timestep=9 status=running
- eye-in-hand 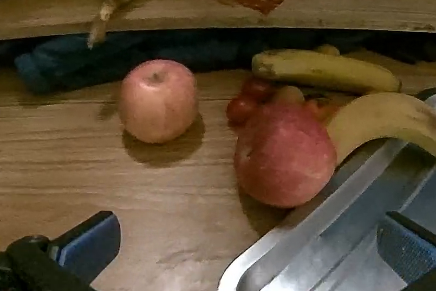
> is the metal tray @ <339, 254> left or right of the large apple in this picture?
Right
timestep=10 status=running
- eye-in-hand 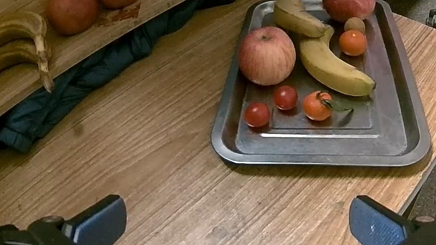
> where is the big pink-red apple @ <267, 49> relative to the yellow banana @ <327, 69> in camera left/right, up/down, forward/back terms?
6.3 centimeters to the left, 1.9 centimeters up and 0.0 centimeters forward
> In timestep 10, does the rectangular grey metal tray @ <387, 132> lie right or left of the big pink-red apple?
Right
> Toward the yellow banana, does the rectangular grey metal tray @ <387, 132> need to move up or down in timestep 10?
Up
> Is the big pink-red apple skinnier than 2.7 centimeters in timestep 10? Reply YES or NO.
NO
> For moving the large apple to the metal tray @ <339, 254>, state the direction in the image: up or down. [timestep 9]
Down
